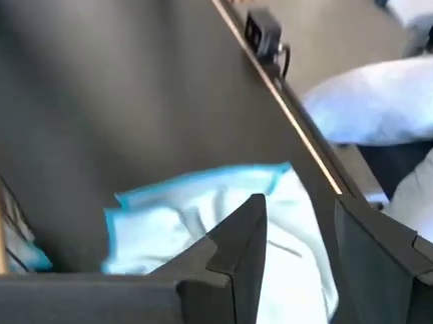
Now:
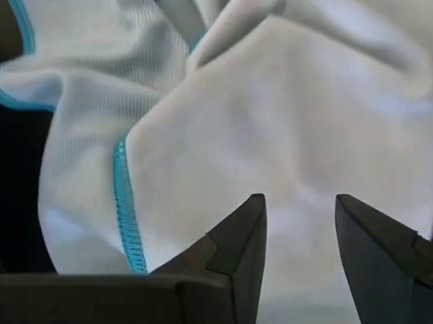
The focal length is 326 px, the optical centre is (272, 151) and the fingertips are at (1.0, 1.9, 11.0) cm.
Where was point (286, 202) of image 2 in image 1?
out of view
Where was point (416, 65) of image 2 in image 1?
[306, 255]
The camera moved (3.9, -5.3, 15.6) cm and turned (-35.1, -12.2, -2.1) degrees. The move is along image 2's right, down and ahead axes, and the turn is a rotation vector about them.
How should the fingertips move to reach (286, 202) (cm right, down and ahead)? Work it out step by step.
Same point in image 1: out of view, so can't triangulate
Estimated depth ≈ 14.4 cm
Right of the camera = (x − centre x) × depth / focal length = (286 − 272) × 14.4 / 326 = 0.6 cm
Down from the camera = (y − centre y) × depth / focal length = (202 − 151) × 14.4 / 326 = 2.3 cm
Offset = (right, down, depth) − fingertips = (0.6, 2.3, 14.4) − (1.0, 1.9, 11.0) = (-0.4, 0.4, 3.4) cm
Is that point where the fingertips would close? no
